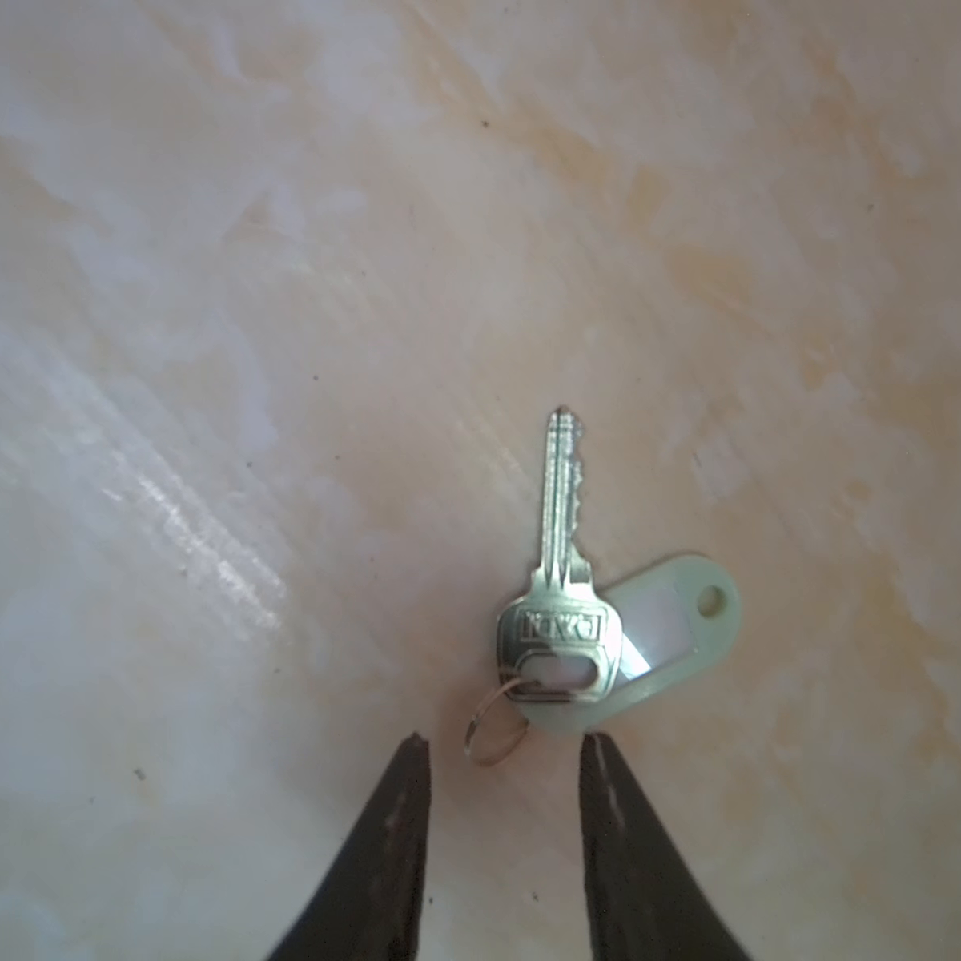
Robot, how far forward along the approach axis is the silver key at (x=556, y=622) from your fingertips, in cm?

The approach-axis offset between the TCP and the silver key at (x=556, y=622) is 2.0 cm.

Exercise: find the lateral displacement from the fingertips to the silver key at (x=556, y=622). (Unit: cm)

Relative to the jaws, the side-to-side position of the silver key at (x=556, y=622) is 1.1 cm right.

